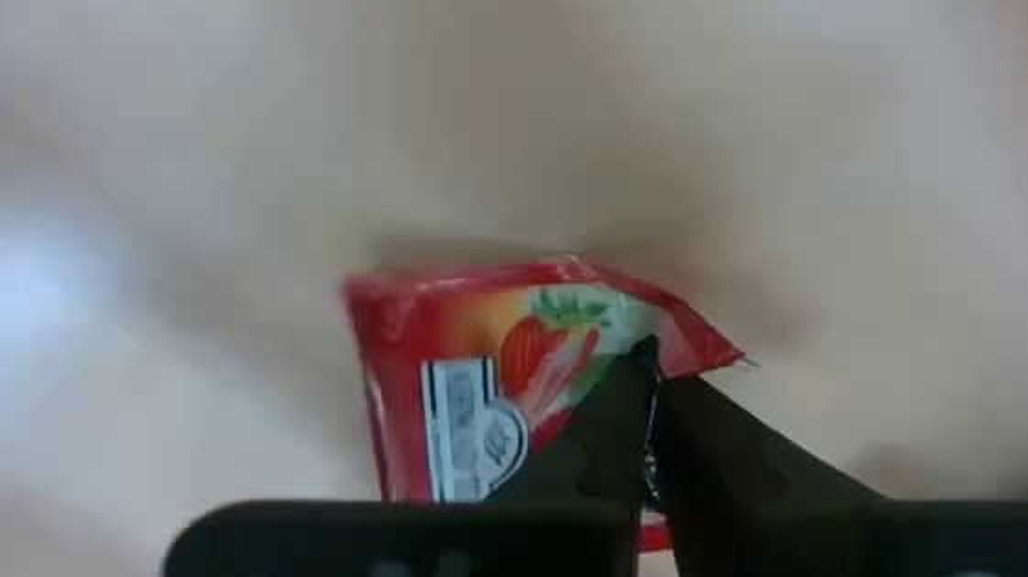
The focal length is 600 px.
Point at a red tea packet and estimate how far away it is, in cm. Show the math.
Pixel: (490, 341)
Endpoints: (367, 397), (719, 333)
Size in pixels = √((719 - 367)² + (397 - 333)²) = 358 px
Physical size ≈ 6.5 cm
Distance from the camera = focal length · physical size / size in pixels = 600 · 6.5 / 358 = 10.9 cm
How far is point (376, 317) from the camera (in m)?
0.102
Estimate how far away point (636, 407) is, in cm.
8.3
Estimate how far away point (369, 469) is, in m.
0.119
